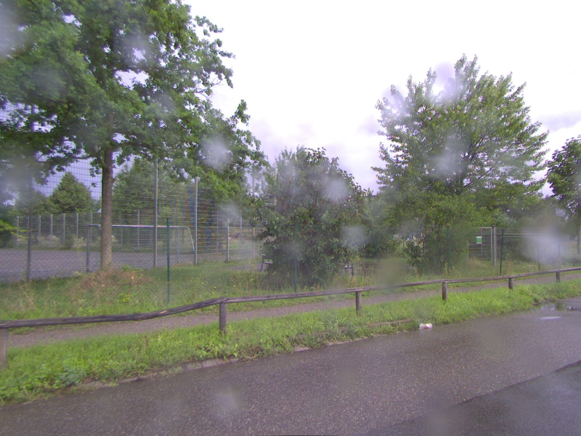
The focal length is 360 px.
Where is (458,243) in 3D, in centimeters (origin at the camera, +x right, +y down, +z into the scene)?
(642, 96, 1348)

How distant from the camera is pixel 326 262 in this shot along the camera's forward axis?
969 centimetres

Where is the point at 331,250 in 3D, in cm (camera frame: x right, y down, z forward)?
(116, 88, 1003)

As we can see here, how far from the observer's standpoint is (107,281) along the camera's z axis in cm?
998

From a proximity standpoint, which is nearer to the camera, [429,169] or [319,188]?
[319,188]

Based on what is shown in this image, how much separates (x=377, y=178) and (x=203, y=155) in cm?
892

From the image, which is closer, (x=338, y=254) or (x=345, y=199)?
(x=338, y=254)

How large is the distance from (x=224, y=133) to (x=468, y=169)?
11.2 meters

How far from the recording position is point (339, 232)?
32.1 ft

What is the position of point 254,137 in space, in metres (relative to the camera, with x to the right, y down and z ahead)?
(-1.36, -2.91, 13.50)

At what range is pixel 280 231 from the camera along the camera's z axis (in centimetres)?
951

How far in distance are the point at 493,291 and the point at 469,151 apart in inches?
382

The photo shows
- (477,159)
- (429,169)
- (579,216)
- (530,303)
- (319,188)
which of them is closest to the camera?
(530,303)

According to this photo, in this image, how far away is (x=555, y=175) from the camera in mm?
20350

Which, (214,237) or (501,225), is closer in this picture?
(501,225)

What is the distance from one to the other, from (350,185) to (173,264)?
9.30 m

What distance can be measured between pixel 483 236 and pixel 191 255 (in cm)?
1741

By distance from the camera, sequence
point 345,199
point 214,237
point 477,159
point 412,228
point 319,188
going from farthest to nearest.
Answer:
point 214,237 → point 477,159 → point 412,228 → point 345,199 → point 319,188

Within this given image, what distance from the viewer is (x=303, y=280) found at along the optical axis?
1005cm

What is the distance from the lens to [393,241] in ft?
78.1

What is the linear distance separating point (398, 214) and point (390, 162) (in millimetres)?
3025

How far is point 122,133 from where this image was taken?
1212 centimetres

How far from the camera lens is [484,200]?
59.6ft
